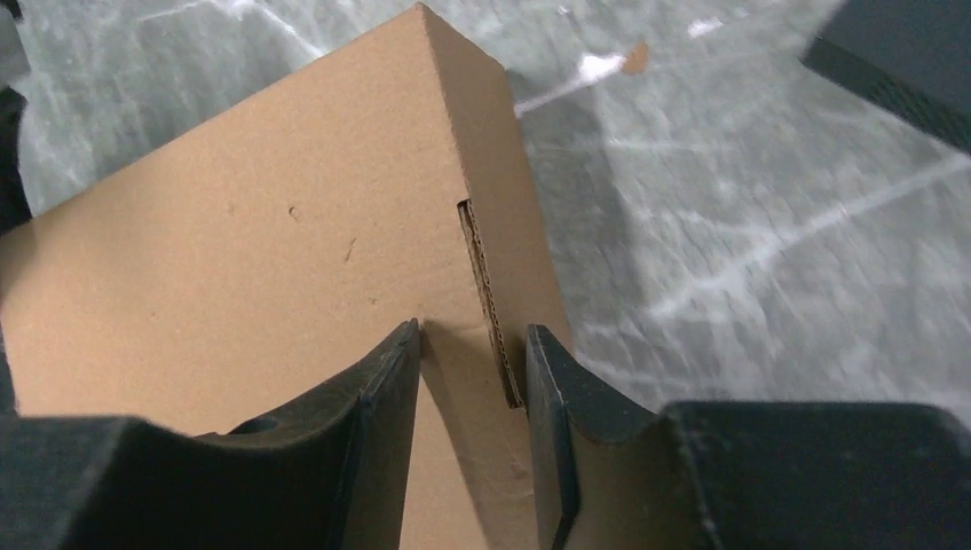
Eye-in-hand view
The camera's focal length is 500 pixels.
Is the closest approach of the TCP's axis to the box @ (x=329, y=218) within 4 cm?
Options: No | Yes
No
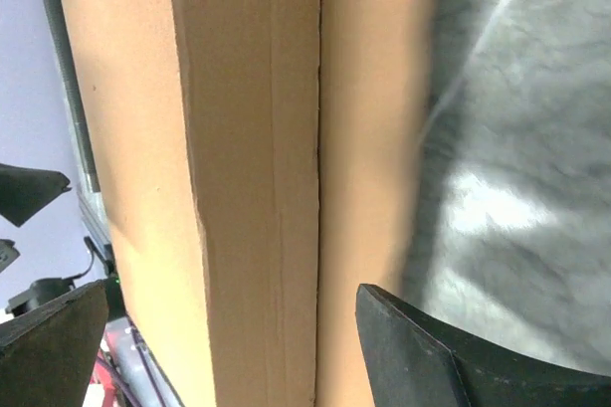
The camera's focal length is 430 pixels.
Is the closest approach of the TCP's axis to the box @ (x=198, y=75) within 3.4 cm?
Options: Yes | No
No
